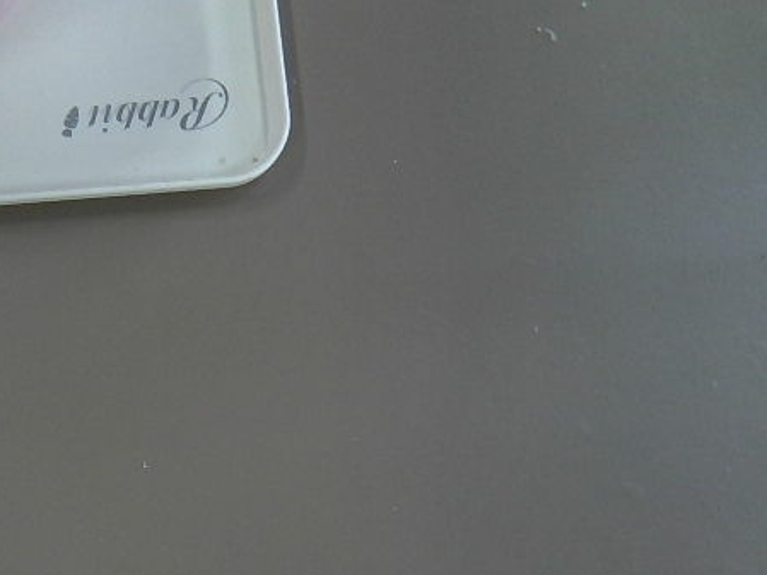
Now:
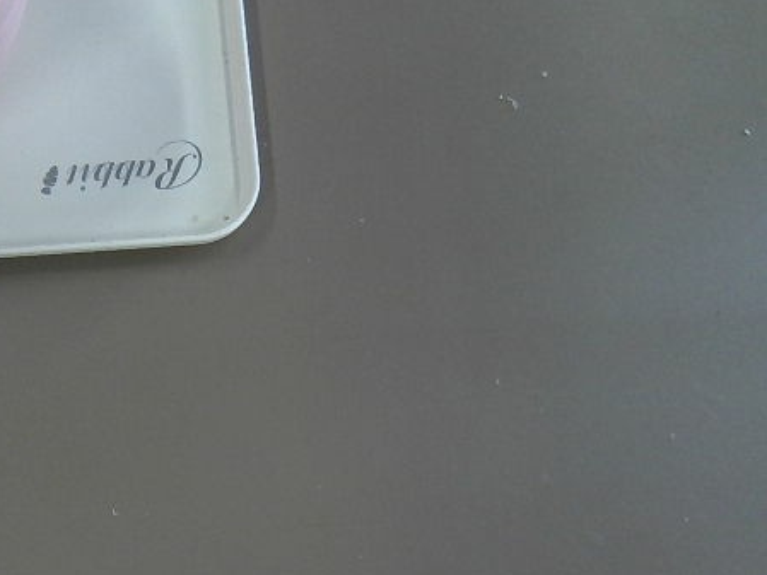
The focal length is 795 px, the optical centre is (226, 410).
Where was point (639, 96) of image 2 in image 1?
[685, 28]
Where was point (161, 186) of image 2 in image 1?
[186, 127]
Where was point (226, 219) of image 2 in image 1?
[255, 161]
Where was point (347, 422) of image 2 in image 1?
[381, 370]
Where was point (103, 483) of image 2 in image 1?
[132, 435]
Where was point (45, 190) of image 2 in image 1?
[66, 132]
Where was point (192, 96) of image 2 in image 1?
[217, 31]
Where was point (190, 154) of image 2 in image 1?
[216, 93]
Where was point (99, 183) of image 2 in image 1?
[122, 124]
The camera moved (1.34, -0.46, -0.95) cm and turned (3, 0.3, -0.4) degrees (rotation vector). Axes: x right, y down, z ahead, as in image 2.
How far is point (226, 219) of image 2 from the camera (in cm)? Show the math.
In image 1: (255, 161)
Lens distortion: small
Corrected for the turn = (255, 161) rotated by (-3, -0.3, 0.4) degrees = (252, 206)
Shift in x = 252 - 226 = 26 px
Pixels from centre = 252 - 226 = 26 px
Depth = (focal length * move right - pixels from centre * move ahead) / shift = (795 * 1.34 - 26 * (-0.95)) / 26 = (1065.3 - (-24.7)) / 26 = 1090 / 26 = 41.9 cm
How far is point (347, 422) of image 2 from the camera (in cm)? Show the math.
In image 1: (381, 370)
Lens distortion: small
Corrected for the turn = (381, 370) rotated by (-3, -0.3, 0.4) degrees = (377, 413)
Shift in x = 377 - 347 = 30 px
Pixels from centre = 377 - 226 = 151 px
Depth = (focal length * move right - pixels from centre * move ahead) / shift = (795 * 1.34 - 151 * (-0.95)) / 30 = (1065.3 - (-143.45)) / 30 = 1208.75 / 30 = 40.3 cm
